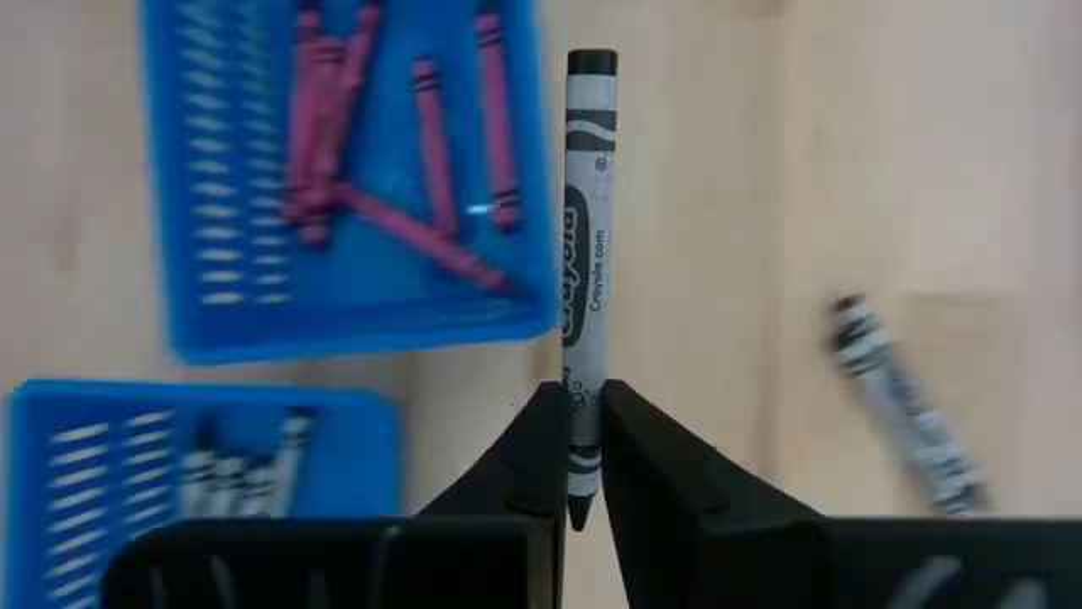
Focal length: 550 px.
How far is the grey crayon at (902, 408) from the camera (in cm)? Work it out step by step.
Actual size ~ 1.7 cm
Opposite edges: (881, 423), (923, 396)
Size in the image = sqrt((923 - 881)**2 + (423 - 396)**2) = 50 px
Distance = focal length * actual size / size in the image = 550 * 1.7 / 50 = 18.7 cm
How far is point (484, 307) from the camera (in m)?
0.183
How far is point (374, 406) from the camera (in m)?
0.158
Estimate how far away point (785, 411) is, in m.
0.204
